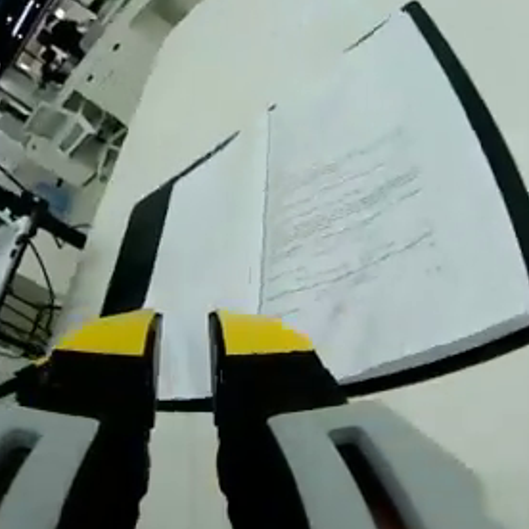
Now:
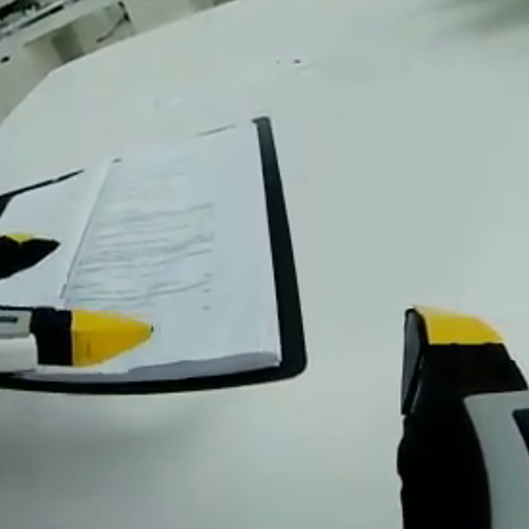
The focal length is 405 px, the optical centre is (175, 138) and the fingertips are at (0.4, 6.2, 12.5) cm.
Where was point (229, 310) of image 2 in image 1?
[466, 264]
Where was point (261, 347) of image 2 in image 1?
[518, 309]
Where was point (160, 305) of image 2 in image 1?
[382, 277]
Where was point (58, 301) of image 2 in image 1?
[259, 303]
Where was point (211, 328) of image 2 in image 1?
[452, 293]
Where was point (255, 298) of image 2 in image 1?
[491, 240]
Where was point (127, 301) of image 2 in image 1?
[341, 281]
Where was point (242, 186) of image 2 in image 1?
[427, 94]
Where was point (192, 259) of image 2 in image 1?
[402, 207]
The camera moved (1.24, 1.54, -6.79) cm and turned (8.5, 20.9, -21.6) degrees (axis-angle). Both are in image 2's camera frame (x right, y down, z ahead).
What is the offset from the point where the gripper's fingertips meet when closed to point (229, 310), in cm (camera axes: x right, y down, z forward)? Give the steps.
Match in image 1: (466, 264)
Lens distortion: too large to triangulate
Depth ≈ 25.4 cm
Right of the camera ≈ 3.7 cm
Down from the camera ≈ 11.6 cm
Offset = (right, down, depth) − fingertips = (3.7, 11.6, 25.4) − (0.4, 6.2, 12.5) = (3.3, 5.4, 12.9) cm
Is that point where the fingertips would close? no
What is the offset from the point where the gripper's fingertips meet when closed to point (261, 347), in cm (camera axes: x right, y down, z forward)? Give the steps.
Match in image 1: (518, 309)
Lens distortion: too large to triangulate
Depth ≈ 21.7 cm
Right of the camera ≈ 5.2 cm
Down from the camera ≈ 12.6 cm
Offset = (right, down, depth) − fingertips = (5.2, 12.6, 21.7) − (0.4, 6.2, 12.5) = (4.8, 6.4, 9.2) cm
Is that point where the fingertips would close? no
